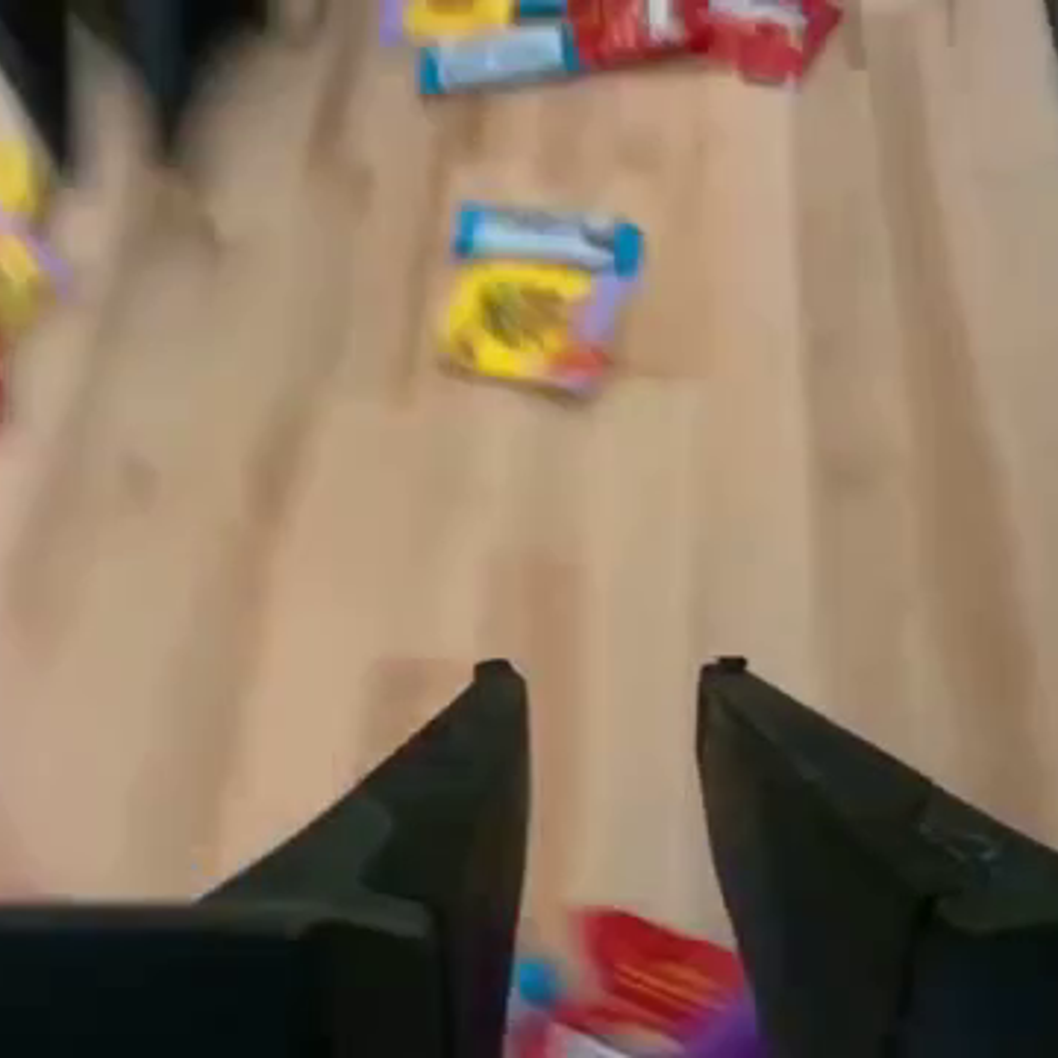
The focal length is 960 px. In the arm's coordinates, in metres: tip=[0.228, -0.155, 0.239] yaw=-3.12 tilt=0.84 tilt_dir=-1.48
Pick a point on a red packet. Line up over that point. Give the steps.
Red packet: pixel (648, 971)
Where the gripper would land: (615, 929)
Gap right in the picture ≈ 0.010 m
Gap up in the picture ≈ -0.013 m
Picture right, in the arm's axes = (cos(yaw), sin(yaw)) = (cos(-3.12), sin(-3.12)) = (-1.000, -0.022)
Picture up, in the arm's axes = (-sin(yaw), cos(yaw)) = (0.022, -1.000)
Move = gap right * picture right + gap up * picture up = 0.010 * (-1.000, -0.022) + (-0.013) * (0.022, -1.000) = (-0.010, 0.013) m
Goal = tip + move = (0.228, -0.155) + (-0.010, 0.013) = (0.218, -0.142) m
Length of the move = sqrt((-0.010)^2 + 0.013^2) = 0.016 m
Lined up before moving (within 0.02 m)? 0.016 < 0.02, so yes
